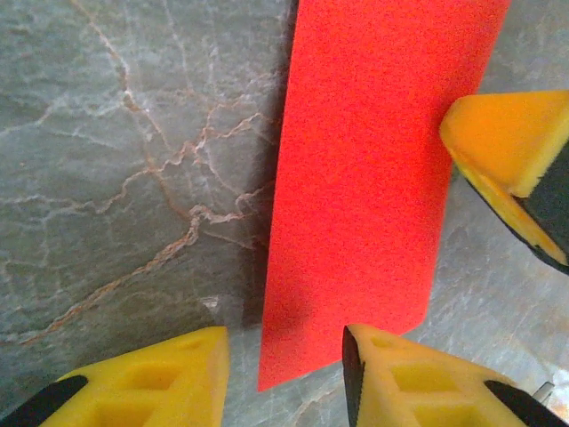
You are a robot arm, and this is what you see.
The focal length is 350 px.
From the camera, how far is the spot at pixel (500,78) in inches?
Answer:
About 6.1 inches
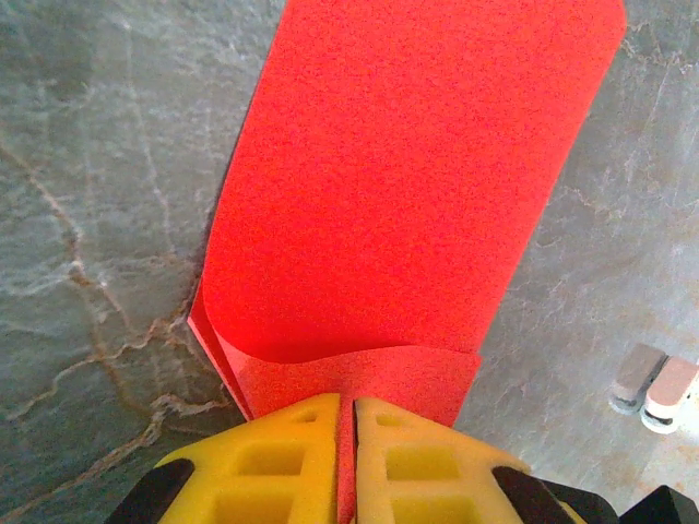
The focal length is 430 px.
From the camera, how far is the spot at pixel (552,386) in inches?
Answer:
About 7.9 inches
